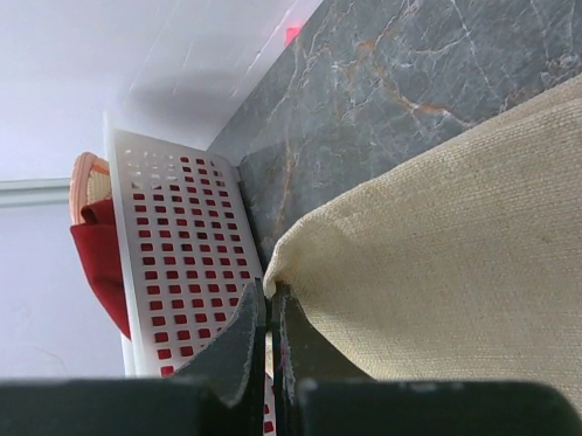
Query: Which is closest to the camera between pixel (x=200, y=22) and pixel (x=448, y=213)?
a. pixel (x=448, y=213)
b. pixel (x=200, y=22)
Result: a
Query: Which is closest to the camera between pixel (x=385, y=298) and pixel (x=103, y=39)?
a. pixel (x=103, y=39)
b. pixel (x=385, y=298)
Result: b
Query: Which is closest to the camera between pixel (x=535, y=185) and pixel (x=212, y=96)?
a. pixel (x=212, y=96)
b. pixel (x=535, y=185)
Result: b
